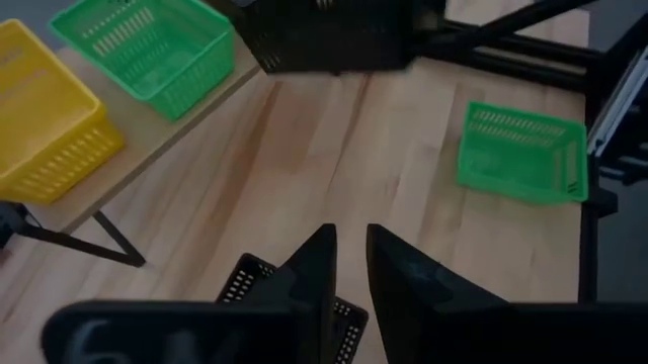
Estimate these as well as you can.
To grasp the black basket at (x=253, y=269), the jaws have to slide left.
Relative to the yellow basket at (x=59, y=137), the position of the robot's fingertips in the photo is lower.
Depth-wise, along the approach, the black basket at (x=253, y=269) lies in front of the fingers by 23 cm.
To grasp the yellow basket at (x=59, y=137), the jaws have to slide left.
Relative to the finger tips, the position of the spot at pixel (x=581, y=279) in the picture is lower.
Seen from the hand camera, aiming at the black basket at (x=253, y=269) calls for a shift down.
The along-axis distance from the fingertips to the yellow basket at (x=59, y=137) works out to 16 cm.
